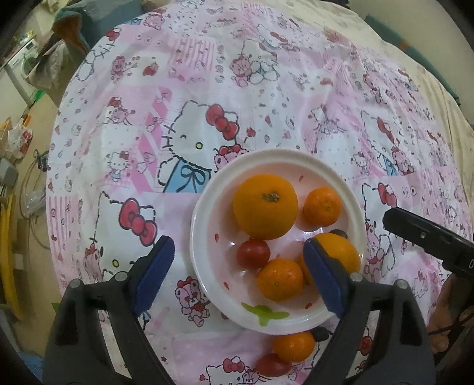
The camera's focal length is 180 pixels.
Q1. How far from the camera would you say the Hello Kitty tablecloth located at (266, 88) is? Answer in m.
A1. Approximately 0.241 metres.

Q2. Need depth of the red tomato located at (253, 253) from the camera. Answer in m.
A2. Approximately 0.157 metres.

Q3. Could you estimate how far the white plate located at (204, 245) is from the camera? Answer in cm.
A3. Approximately 15.9 centimetres.

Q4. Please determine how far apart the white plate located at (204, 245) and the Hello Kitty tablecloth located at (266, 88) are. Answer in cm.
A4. Approximately 23.1 centimetres.

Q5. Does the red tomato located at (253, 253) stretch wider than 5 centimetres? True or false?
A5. False.

